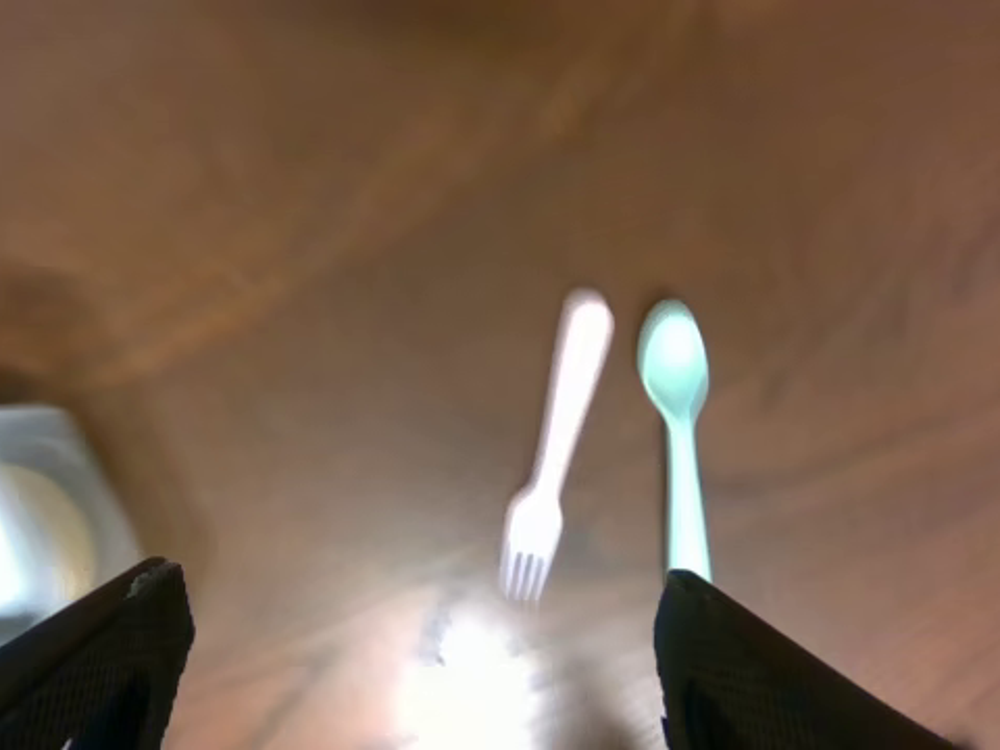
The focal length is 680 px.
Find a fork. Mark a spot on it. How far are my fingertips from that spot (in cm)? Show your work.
Where the fingertips would meet: at (411, 620), depth ≈ 9.5 cm
Fork: at (532, 534), depth ≈ 36.0 cm
Ahead = object depth - fingertip depth = 36.0 - 9.5 = 26.5 cm
Right of the fingertips ≈ 6.4 cm
Down from the fingertips ≈ 5.2 cm
Distance = √(ahead² + right² + down²) = √(26.5² + 6.4² + 5.2²) = 27.8 cm
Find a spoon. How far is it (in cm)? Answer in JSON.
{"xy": [671, 351], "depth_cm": 34.5}
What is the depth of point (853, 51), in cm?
33.1
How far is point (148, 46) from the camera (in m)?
0.36
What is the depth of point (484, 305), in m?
0.36
